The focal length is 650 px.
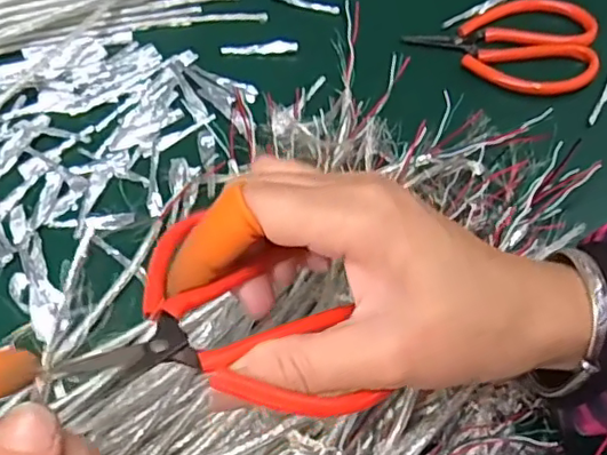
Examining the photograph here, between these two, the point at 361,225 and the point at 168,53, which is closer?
the point at 361,225

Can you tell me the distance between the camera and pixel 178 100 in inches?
15.54

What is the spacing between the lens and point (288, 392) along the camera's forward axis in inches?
7.74

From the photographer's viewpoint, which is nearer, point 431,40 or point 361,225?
point 361,225

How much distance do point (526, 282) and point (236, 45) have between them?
10.35 inches

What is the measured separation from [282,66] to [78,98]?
12.2cm

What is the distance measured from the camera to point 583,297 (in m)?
0.22

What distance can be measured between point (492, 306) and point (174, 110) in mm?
249

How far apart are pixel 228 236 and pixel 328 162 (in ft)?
0.39

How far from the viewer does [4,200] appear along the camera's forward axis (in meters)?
0.37

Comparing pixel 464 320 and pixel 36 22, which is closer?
pixel 464 320

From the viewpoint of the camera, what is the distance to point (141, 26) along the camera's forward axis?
42.5cm

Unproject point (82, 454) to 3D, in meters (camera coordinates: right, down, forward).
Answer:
(-0.067, 0.070, 0.203)

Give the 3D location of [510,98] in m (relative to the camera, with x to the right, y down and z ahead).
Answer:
(0.124, -0.077, 0.384)

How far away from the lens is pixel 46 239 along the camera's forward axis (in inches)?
14.12

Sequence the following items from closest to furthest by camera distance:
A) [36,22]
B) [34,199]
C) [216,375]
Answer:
[216,375]
[34,199]
[36,22]

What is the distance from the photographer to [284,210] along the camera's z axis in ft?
0.68

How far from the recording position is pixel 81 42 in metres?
0.42

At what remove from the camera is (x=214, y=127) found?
1.250 feet

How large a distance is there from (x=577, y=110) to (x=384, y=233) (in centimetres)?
22.6

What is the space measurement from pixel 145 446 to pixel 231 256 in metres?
0.11

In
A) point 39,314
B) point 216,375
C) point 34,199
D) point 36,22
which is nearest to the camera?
point 216,375

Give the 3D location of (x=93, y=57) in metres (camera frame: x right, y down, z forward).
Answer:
(-0.126, -0.103, 0.411)
